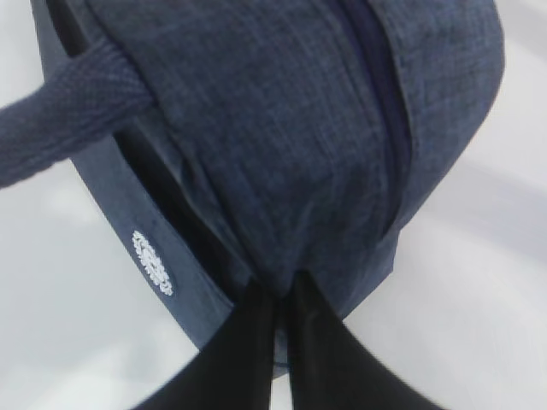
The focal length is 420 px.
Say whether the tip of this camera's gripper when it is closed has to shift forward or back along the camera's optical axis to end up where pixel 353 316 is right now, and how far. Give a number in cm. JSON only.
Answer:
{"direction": "forward", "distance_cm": 10.5}

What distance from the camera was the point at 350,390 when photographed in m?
0.065

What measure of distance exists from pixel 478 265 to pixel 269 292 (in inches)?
7.35

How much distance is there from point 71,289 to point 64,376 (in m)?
0.043

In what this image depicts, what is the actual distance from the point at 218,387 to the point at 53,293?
0.627ft

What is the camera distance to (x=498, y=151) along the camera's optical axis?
28.5cm

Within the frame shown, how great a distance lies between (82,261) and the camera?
232 mm

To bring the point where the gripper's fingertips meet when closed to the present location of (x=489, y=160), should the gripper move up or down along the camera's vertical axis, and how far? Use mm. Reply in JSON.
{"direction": "up", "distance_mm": 52}

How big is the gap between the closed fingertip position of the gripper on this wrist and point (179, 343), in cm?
11.4

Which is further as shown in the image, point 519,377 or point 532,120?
point 532,120

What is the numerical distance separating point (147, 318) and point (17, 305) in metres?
0.067

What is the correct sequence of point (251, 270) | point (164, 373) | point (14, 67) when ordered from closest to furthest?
point (251, 270) < point (164, 373) < point (14, 67)

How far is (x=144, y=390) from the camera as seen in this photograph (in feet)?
0.663

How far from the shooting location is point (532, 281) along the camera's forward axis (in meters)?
0.243

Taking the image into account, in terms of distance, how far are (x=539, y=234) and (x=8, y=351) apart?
0.300 m

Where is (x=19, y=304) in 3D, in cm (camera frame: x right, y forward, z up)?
(-13.1, 21.9, -5.8)

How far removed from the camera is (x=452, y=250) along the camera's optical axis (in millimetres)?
248

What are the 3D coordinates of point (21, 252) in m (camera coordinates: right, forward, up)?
(-0.138, 0.232, -0.034)

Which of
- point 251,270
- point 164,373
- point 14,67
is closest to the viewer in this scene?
point 251,270

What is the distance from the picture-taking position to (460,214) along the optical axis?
26.0 centimetres

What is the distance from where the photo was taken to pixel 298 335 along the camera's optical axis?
87mm

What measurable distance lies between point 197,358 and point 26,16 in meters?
0.337

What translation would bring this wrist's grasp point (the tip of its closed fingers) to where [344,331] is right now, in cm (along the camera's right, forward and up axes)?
(1.2, -3.5, 0.3)

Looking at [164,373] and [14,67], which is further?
[14,67]

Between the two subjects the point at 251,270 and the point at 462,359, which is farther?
the point at 462,359

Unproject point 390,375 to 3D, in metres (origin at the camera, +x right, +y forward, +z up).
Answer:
(0.019, 0.069, -0.030)

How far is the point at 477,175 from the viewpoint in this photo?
0.903 ft
